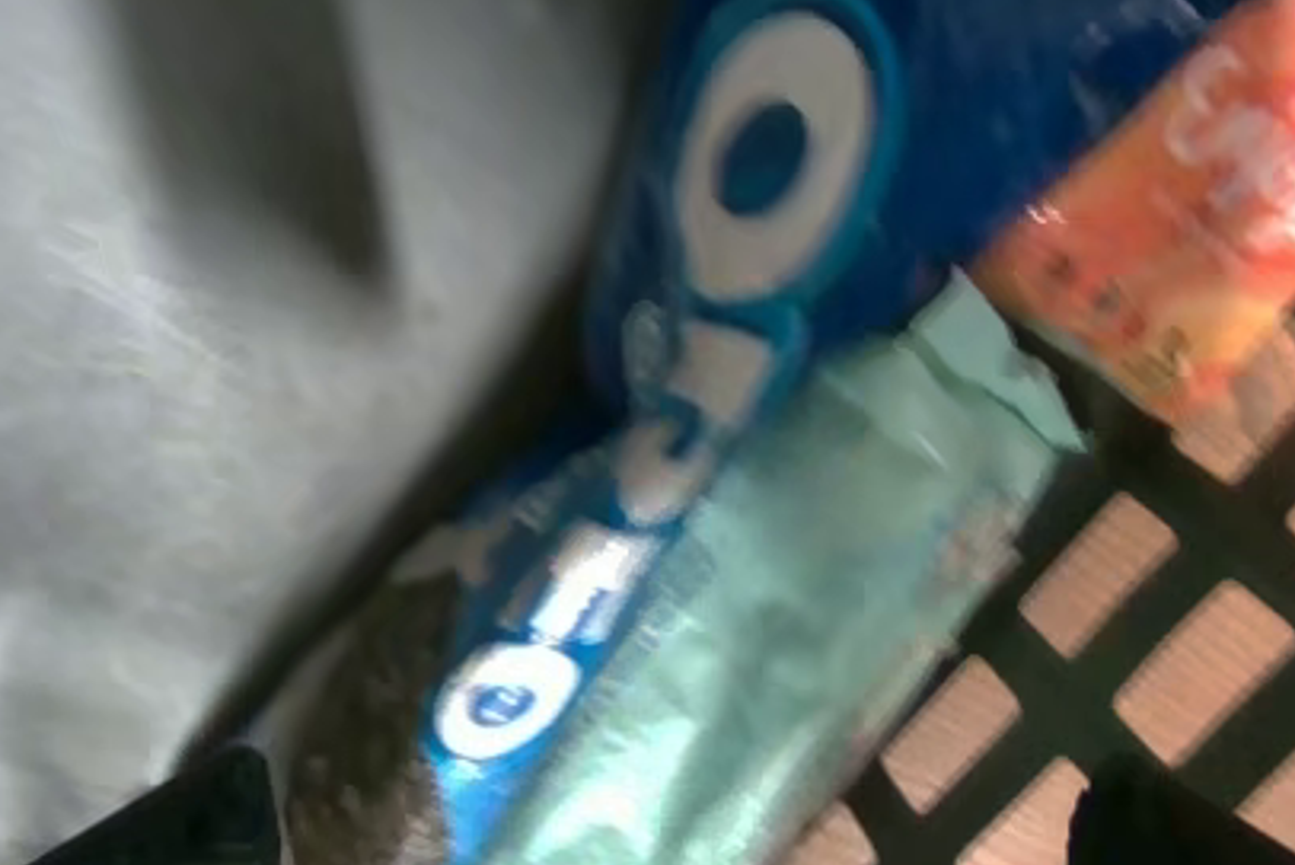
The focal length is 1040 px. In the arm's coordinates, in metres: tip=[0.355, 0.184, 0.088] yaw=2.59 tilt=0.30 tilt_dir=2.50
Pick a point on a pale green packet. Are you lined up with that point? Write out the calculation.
Pale green packet: pixel (754, 662)
Going straight down, the gripper lands at: (600, 655)
Offset right in the picture ≈ 0.019 m
Offset up in the picture ≈ -0.007 m
Picture right, in the arm's axes = (cos(yaw), sin(yaw)) = (cos(2.59), sin(2.59)) = (-0.852, 0.524)
Picture up, in the arm's axes = (-sin(yaw), cos(yaw)) = (-0.524, -0.852)
Move = offset right × picture right + offset up × picture up = 0.019 × (-0.852, 0.524) + (-0.007) × (-0.524, -0.852) = (-0.013, 0.016) m
Goal = tip + move = (0.355, 0.184) + (-0.013, 0.016) = (0.342, 0.200) m
Distance to move = √((-0.013)² + 0.016²) = 0.021 m
Lined up (within 0.02 m)? 0.021 ≥ 0.02, so no
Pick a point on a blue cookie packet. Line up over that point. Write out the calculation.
Blue cookie packet: pixel (738, 186)
Going straight down, the gripper lands at: (600, 655)
Offset right in the picture ≈ 0.020 m
Offset up in the picture ≈ 0.048 m
Picture right, in the arm's axes = (cos(yaw), sin(yaw)) = (cos(2.59), sin(2.59)) = (-0.852, 0.524)
Picture up, in the arm's axes = (-sin(yaw), cos(yaw)) = (-0.524, -0.852)
Move = offset right × picture right + offset up × picture up = 0.020 × (-0.852, 0.524) + 0.048 × (-0.524, -0.852) = (-0.042, -0.030) m
Goal = tip + move = (0.355, 0.184) + (-0.042, -0.030) = (0.313, 0.154) m
Distance to move = √((-0.042)² + (-0.030)²) = 0.052 m
Lined up to begin with (within 0.02 m)? 0.052 ≥ 0.02, so no
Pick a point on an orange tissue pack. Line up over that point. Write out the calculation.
Orange tissue pack: pixel (1235, 138)
Going straight down, the gripper lands at: (600, 655)
Offset right in the picture ≈ 0.085 m
Offset up in the picture ≈ 0.049 m
Picture right, in the arm's axes = (cos(yaw), sin(yaw)) = (cos(2.59), sin(2.59)) = (-0.852, 0.524)
Picture up, in the arm's axes = (-sin(yaw), cos(yaw)) = (-0.524, -0.852)
Move = offset right × picture right + offset up × picture up = 0.085 × (-0.852, 0.524) + 0.049 × (-0.524, -0.852) = (-0.098, 0.003) m
Goal = tip + move = (0.355, 0.184) + (-0.098, 0.003) = (0.257, 0.187) m
Distance to move = √((-0.098)² + 0.003²) = 0.098 m
Lined up to begin with (within 0.02 m)? 0.098 ≥ 0.02, so no
